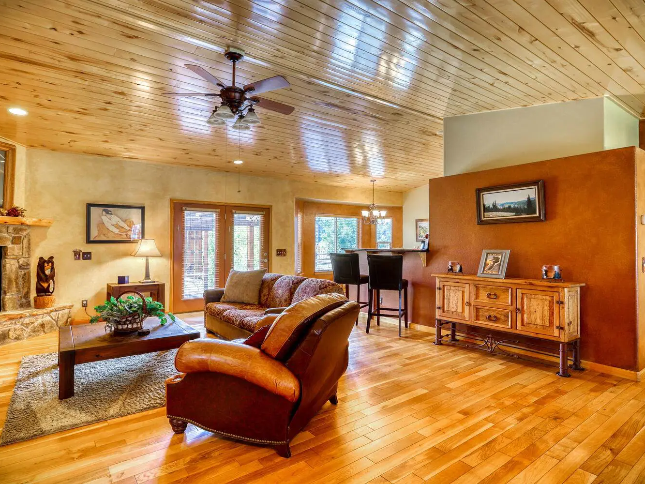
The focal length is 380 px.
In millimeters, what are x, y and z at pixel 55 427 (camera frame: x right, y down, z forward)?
(-1738, 1209, 2504)

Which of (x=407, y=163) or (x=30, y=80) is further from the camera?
(x=407, y=163)

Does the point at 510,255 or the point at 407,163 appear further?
the point at 407,163

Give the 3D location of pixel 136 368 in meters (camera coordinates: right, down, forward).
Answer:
(-1.78, 1.22, 3.67)

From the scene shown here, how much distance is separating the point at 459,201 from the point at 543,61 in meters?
1.87

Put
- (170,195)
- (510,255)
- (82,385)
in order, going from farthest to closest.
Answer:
1. (170,195)
2. (510,255)
3. (82,385)

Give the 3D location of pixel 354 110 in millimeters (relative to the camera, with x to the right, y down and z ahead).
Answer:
(364, -1470, 4182)

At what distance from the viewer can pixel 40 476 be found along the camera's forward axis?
200cm

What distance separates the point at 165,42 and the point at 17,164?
12.4ft

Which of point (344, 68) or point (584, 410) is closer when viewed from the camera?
point (584, 410)

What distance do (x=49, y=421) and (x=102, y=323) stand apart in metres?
1.65

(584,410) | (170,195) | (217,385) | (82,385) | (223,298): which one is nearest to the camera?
(217,385)

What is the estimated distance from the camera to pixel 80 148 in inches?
213

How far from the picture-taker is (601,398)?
2902mm

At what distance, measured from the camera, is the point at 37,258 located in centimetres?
543

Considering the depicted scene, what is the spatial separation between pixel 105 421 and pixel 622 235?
448cm

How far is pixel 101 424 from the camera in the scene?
2.56m

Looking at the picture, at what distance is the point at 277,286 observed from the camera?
4593 millimetres

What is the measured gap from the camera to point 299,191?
25.7ft

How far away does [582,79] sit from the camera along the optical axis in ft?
11.1

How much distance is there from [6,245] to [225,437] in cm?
451

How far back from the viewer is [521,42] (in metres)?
2.80

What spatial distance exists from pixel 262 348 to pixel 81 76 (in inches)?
113
